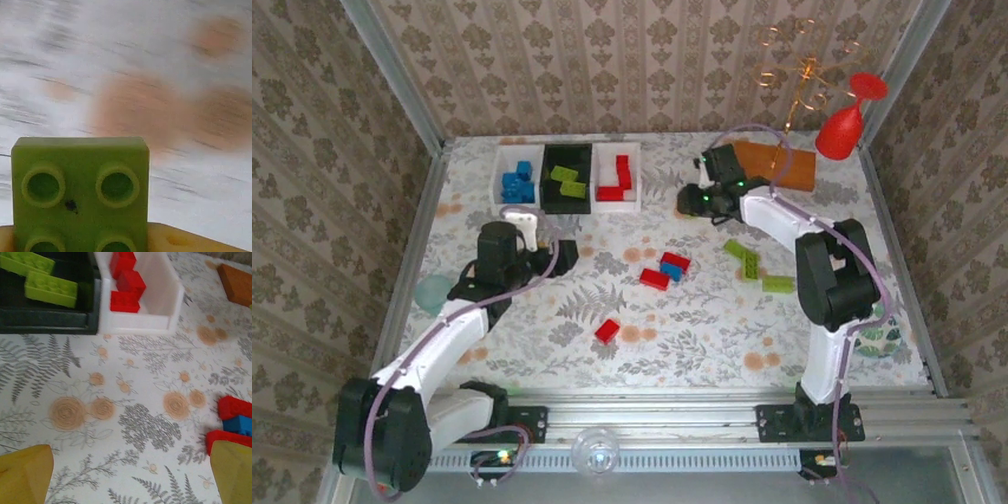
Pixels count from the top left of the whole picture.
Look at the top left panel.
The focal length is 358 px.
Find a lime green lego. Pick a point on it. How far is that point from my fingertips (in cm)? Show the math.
Where the fingertips would meet: at (80, 242), depth ~ 9.3 cm
Lime green lego: at (81, 230), depth ~ 8.3 cm
Ahead = object depth - fingertip depth = 8.3 - 9.3 = -1.0 cm
Right of the fingertips ~ 0.0 cm
Down from the fingertips ~ -0.7 cm
Straight-line distance = sqrt(ahead**2 + right**2 + down**2) = sqrt((-1.0)**2 + 0.0**2 + (-0.7)**2) = 1.2 cm
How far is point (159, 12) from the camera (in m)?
0.18
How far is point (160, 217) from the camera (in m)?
0.17
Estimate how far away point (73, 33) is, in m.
0.20
